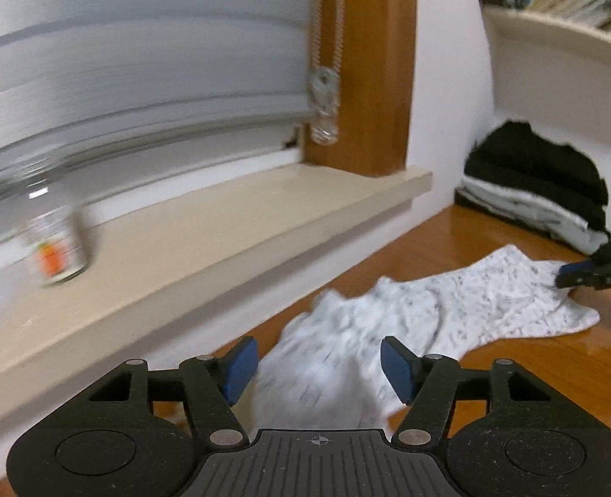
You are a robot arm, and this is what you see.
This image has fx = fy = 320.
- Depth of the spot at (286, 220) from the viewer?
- 0.251 metres
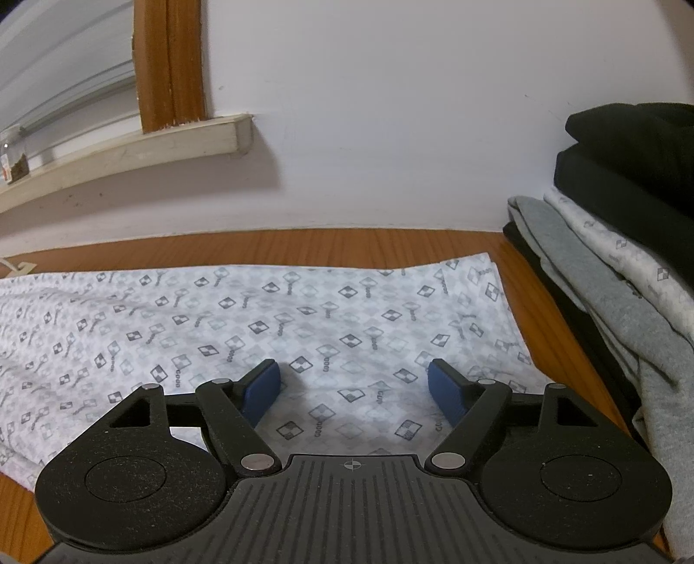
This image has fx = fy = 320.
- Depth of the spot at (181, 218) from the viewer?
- 0.289 metres
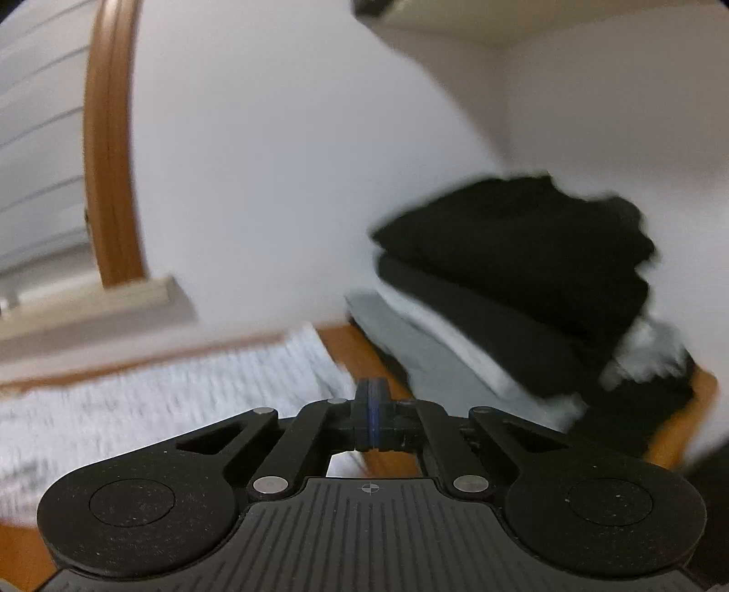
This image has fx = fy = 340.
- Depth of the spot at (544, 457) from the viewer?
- 0.061 metres
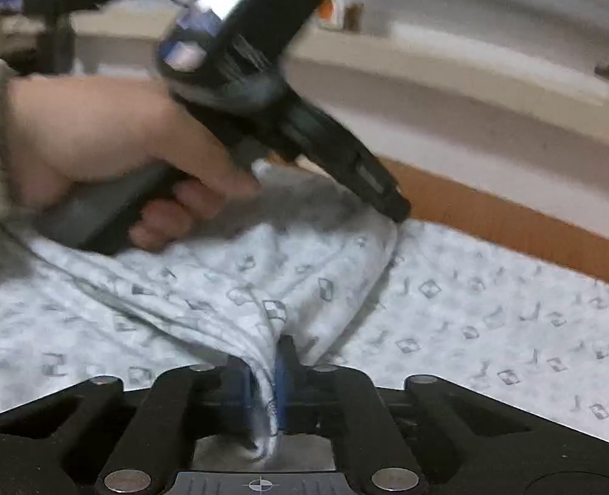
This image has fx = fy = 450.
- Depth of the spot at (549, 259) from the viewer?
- 0.324 metres
